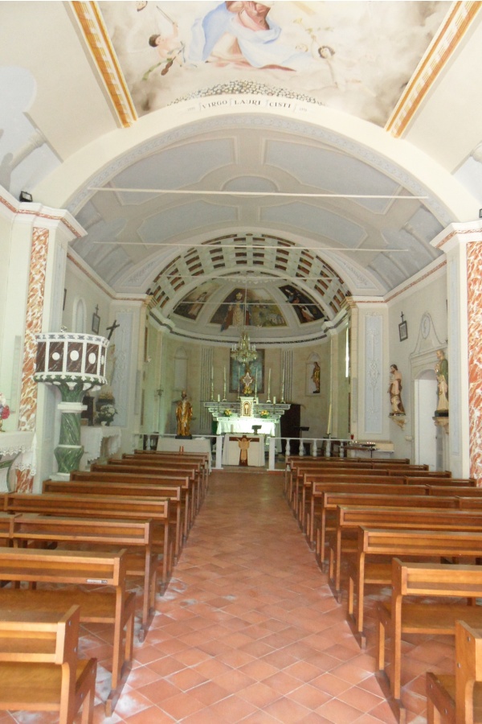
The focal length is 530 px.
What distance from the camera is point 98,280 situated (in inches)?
523

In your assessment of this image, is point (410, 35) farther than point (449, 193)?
No

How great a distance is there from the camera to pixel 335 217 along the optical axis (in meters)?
12.8

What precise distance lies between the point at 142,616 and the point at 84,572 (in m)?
1.25

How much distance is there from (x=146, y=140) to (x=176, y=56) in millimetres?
1535

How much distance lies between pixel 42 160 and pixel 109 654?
24.4 feet

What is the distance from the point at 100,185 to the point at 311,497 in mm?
6394

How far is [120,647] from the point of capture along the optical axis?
3.11 m

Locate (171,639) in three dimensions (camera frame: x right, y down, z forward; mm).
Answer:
(-511, 2033, 3914)

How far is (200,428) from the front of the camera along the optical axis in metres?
21.6

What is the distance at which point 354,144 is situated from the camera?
29.9 feet

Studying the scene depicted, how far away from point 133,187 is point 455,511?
8.80m

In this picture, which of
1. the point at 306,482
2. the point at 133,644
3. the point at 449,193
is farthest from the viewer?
the point at 449,193

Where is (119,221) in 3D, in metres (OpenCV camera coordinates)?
(-2.69, -3.10, 11.77)

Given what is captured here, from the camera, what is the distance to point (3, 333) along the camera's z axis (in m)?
8.25

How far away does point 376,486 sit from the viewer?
666 cm

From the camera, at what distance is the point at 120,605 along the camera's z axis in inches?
122

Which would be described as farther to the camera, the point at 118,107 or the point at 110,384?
the point at 110,384

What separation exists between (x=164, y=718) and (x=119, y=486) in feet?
10.1

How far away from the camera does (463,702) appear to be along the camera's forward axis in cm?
201

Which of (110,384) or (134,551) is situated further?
(110,384)

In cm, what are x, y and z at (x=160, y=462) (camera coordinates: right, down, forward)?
(-138, 173, 913)

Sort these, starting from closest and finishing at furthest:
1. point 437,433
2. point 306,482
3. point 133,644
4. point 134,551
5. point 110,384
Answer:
1. point 133,644
2. point 134,551
3. point 306,482
4. point 437,433
5. point 110,384
